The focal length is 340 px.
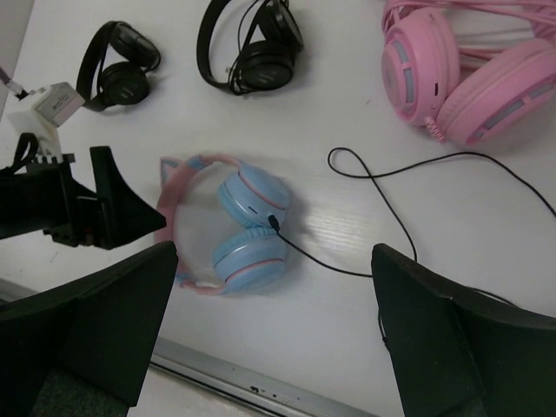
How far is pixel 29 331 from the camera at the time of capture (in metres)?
0.07

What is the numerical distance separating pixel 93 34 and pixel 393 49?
582mm

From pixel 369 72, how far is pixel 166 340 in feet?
1.44

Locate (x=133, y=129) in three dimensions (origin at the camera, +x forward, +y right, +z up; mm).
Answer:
(547, -246, 123)

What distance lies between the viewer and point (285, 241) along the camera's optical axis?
0.41m

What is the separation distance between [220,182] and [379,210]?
0.22 meters

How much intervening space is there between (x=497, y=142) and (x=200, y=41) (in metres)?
0.41

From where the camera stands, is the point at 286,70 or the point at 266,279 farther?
the point at 286,70

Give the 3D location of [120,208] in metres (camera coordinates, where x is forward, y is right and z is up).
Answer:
(0.341, -0.166, -0.002)

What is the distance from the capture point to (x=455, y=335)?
7.6 centimetres

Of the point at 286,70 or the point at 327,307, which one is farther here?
the point at 286,70

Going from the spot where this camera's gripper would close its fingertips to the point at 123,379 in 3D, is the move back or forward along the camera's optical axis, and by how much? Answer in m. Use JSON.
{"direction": "back", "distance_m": 0.047}

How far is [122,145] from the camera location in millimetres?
549

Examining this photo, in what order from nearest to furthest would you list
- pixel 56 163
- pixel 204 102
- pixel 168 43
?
pixel 56 163, pixel 204 102, pixel 168 43

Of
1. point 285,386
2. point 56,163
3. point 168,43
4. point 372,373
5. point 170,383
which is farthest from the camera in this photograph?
point 168,43

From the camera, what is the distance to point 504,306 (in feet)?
0.27

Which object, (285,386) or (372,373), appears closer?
(372,373)

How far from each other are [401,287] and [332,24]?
0.42 metres

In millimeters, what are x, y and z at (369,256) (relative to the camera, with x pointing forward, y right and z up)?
(379, 93, -56)

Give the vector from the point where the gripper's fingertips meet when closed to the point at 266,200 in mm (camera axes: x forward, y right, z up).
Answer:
(218, -15, 25)

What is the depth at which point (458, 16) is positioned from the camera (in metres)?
0.38

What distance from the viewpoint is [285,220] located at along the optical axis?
42.4 centimetres

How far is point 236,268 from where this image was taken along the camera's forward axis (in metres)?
0.36

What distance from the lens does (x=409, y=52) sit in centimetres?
29.8

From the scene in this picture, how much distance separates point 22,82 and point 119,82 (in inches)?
13.94

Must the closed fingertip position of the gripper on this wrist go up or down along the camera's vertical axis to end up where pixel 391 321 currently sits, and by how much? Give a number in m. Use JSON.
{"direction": "down", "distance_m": 0.022}

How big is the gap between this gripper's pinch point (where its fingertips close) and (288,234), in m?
0.27
